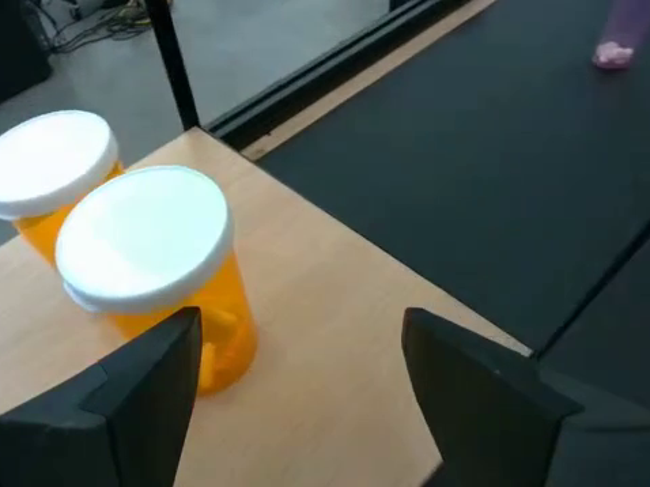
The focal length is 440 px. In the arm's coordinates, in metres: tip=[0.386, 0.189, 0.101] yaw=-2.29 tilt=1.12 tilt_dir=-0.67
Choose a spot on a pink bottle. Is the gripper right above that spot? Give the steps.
Pink bottle: at (627, 33)
Where the gripper would land: (310, 403)
Offset right in the image ~ 0.223 m
Offset up in the image ~ 0.237 m
Image right, in the arm's axes = (cos(yaw), sin(yaw)) = (cos(-2.29), sin(-2.29)) = (-0.659, -0.752)
Image up, in the arm's axes = (-sin(yaw), cos(yaw)) = (0.752, -0.659)
Move = offset right * image right + offset up * image up = 0.223 * (-0.659, -0.752) + 0.237 * (0.752, -0.659) = (0.031, -0.324) m
Goal = tip + move = (0.386, 0.189) + (0.031, -0.324) = (0.417, -0.135) m
Distance to move = sqrt(0.031**2 + (-0.324)**2) = 0.325 m
Lined up (within 0.02 m)? 0.325 >= 0.02, so no
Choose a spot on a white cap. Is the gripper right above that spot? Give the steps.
White cap: at (49, 158)
Where the gripper would land: (310, 403)
Offset right in the image ~ -0.075 m
Offset up in the image ~ 0.052 m
Image right, in the arm's axes = (cos(yaw), sin(yaw)) = (cos(-2.29), sin(-2.29)) = (-0.659, -0.752)
Image up, in the arm's axes = (-sin(yaw), cos(yaw)) = (0.752, -0.659)
Move = offset right * image right + offset up * image up = -0.075 * (-0.659, -0.752) + 0.052 * (0.752, -0.659) = (0.089, 0.022) m
Goal = tip + move = (0.386, 0.189) + (0.089, 0.022) = (0.475, 0.211) m
Distance to move = sqrt(0.089**2 + 0.022**2) = 0.092 m
Lined up (within 0.02 m)? 0.092 >= 0.02, so no
